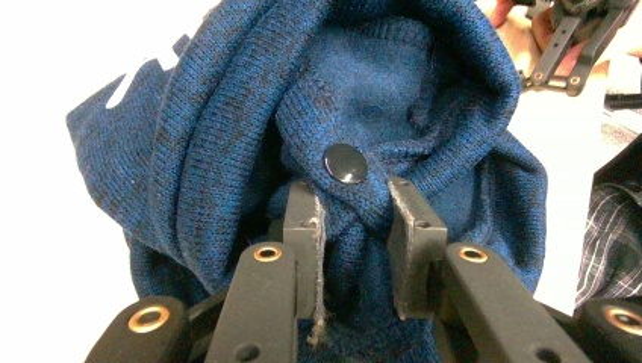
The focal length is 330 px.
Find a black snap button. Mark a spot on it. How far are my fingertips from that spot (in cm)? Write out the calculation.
Where the fingertips would meet: at (349, 203), depth ≈ 11.4 cm
Black snap button: at (345, 164), depth ≈ 8.9 cm
Forward = object depth - fingertip depth = 8.9 - 11.4 = -2.5 cm
Right of the fingertips ≈ -0.3 cm
Down from the fingertips ≈ -1.2 cm
Distance = √(forward² + right² + down²) = √((-2.5)² + (-0.3)² + (-1.2)²) = 2.8 cm
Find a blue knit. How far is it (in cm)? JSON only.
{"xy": [227, 129], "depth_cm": 8.2}
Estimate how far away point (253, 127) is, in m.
0.082
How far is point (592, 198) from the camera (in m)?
0.376
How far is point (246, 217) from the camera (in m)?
0.095
